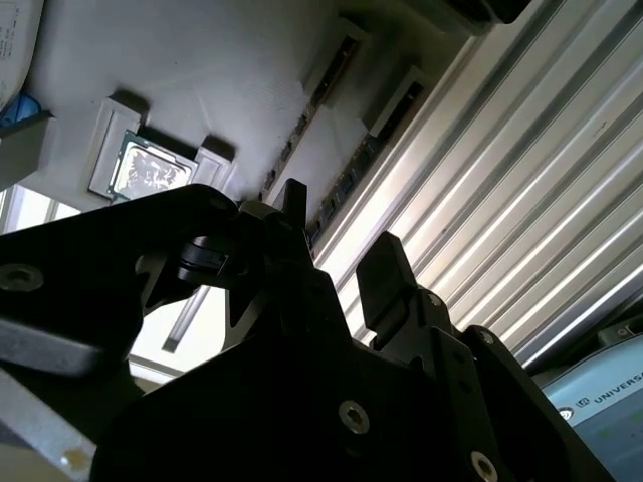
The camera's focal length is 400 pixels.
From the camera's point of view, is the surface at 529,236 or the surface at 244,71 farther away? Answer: The surface at 529,236
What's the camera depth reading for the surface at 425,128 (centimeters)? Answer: About 21.5 cm
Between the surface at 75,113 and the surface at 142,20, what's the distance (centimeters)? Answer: About 5.8 cm
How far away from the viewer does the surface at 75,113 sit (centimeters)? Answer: About 19.6 cm
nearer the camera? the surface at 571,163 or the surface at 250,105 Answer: The surface at 250,105
